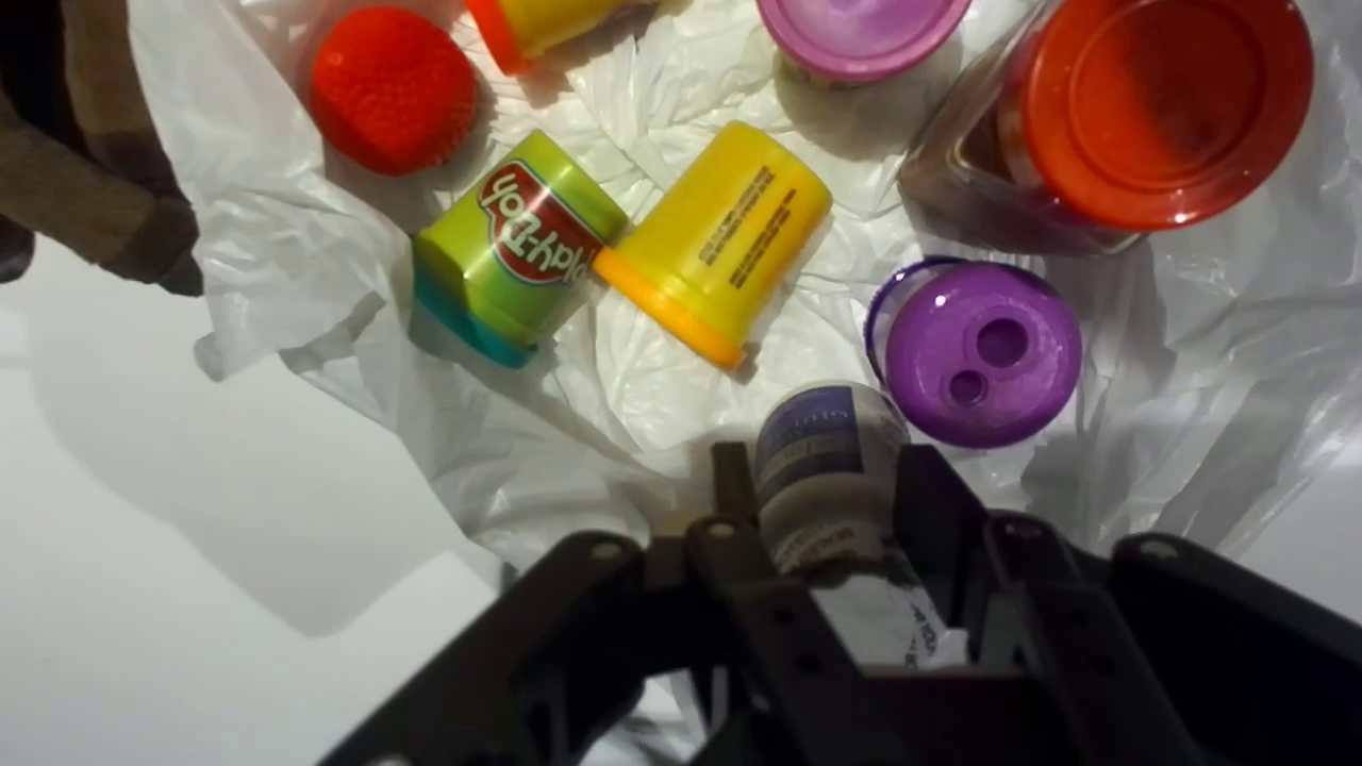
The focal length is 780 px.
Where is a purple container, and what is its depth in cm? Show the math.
Pixel: (984, 356)
Edges: (960, 445), (983, 263)
Size in the image = √((983 − 960)² + (445 − 263)²) = 183 px
Physical size ≈ 4.4 cm
Distance from the camera = focal length × physical size / size in the image = 780 × 4.4 / 183 = 18.8 cm
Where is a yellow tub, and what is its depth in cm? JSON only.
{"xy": [734, 230], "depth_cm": 20.3}
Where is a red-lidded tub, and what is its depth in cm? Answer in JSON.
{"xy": [1164, 106], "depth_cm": 12.5}
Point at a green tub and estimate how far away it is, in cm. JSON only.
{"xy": [522, 238], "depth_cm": 21.0}
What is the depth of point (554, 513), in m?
0.211
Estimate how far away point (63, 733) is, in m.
0.338
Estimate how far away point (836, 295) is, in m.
0.240
